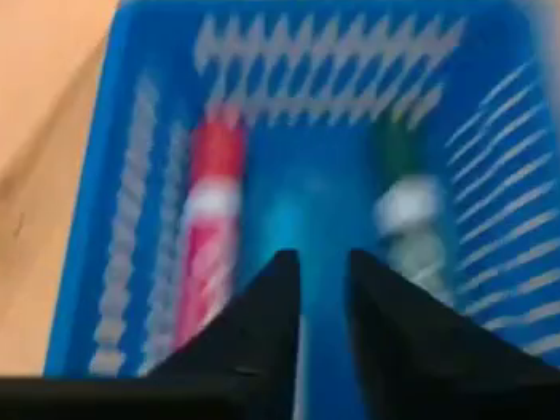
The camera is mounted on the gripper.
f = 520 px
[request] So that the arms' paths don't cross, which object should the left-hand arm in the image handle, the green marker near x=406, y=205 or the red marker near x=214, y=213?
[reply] the red marker
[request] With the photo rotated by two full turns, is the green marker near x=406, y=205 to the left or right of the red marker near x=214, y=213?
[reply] right
